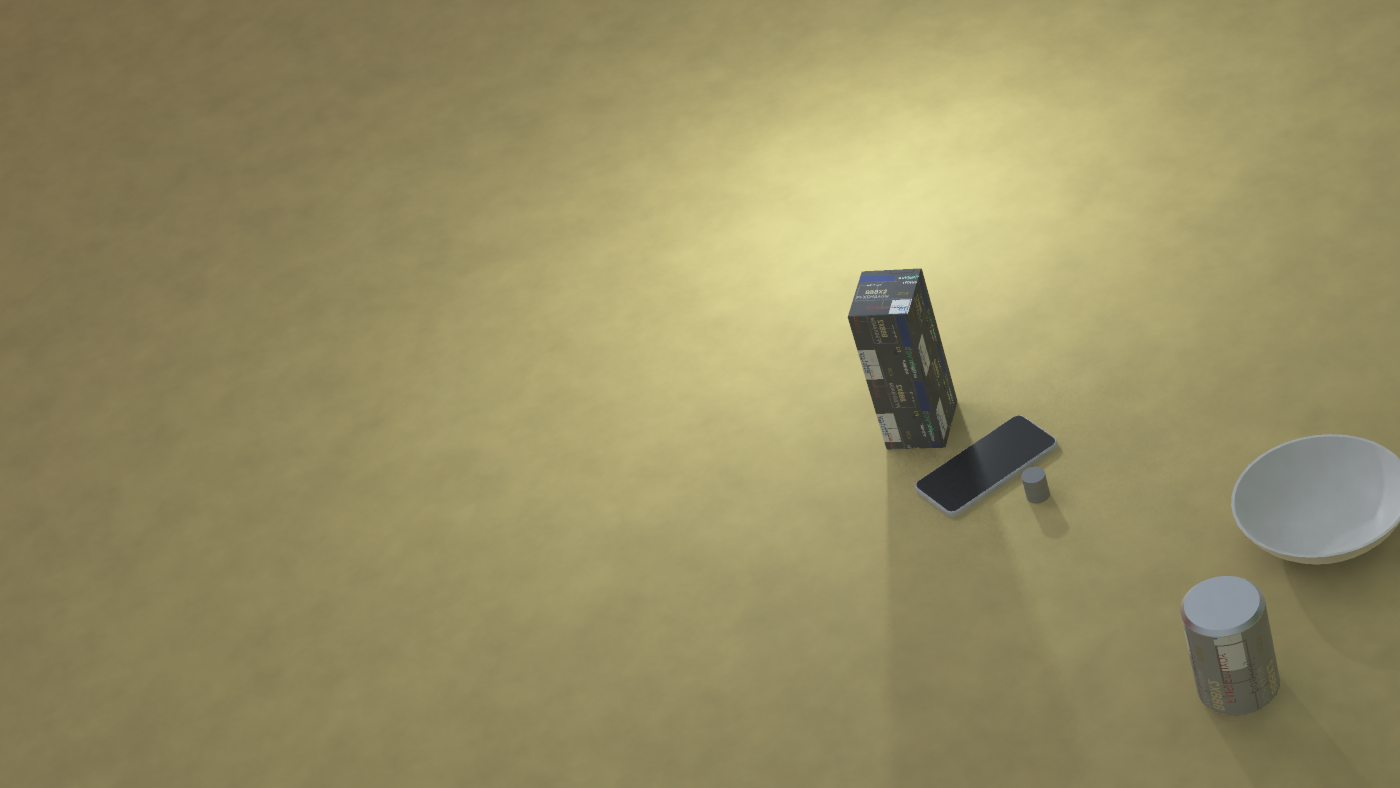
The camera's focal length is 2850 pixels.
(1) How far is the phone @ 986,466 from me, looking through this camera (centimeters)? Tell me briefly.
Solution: Close to 286 cm.
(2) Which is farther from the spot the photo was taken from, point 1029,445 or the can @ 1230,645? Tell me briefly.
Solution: Point 1029,445, it's more distant.
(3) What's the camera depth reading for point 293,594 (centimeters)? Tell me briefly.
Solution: Roughly 300 cm from the viewpoint.
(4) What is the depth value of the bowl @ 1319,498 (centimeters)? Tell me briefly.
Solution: Around 271 cm.
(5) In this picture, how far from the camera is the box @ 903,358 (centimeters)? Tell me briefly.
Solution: 284 cm or so.
